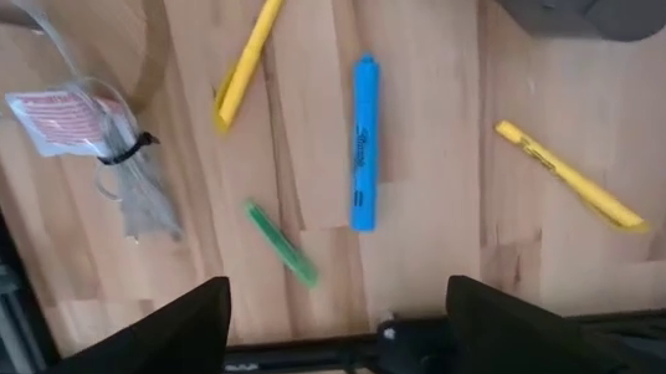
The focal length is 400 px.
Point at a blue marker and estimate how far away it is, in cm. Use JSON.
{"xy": [368, 68], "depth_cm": 26.8}
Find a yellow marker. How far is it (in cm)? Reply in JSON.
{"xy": [597, 198], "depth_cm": 28.7}
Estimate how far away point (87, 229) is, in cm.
33.7
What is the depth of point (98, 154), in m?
0.267
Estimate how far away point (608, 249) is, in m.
0.307
